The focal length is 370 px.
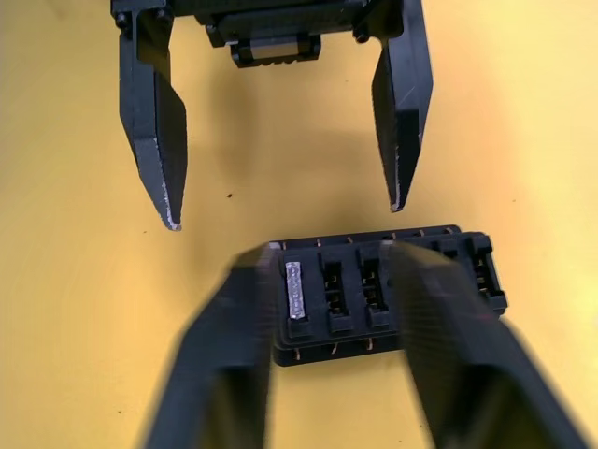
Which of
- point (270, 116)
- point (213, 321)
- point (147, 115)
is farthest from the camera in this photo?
point (270, 116)

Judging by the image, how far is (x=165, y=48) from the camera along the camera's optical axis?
0.13 m

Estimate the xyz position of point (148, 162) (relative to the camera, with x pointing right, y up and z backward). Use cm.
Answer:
(-4.9, 2.0, -11.6)

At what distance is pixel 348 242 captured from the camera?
0.15 metres

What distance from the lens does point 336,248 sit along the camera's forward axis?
0.14m

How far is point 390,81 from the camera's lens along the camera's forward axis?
120mm

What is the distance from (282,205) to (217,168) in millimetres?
35

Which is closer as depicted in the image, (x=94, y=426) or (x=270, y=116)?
(x=94, y=426)

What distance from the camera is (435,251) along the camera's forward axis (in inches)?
5.84

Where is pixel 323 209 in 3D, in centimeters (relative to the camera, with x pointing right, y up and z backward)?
(1.0, 0.8, -17.2)

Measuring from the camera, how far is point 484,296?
147 millimetres

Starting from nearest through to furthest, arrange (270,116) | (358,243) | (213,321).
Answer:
(213,321), (358,243), (270,116)

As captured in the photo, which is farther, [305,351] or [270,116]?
[270,116]

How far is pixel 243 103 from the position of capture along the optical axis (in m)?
0.18

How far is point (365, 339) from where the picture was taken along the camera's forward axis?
136 millimetres

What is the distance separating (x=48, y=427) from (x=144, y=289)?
0.06 meters

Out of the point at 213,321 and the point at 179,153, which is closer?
the point at 213,321

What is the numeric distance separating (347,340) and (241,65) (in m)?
0.12

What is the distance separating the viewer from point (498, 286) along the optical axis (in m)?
0.15

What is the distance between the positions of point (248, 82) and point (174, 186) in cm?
8.6

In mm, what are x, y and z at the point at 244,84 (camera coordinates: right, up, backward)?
(-29, 71, -183)

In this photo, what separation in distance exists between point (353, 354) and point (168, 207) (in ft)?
0.28

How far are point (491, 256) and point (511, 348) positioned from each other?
98 millimetres
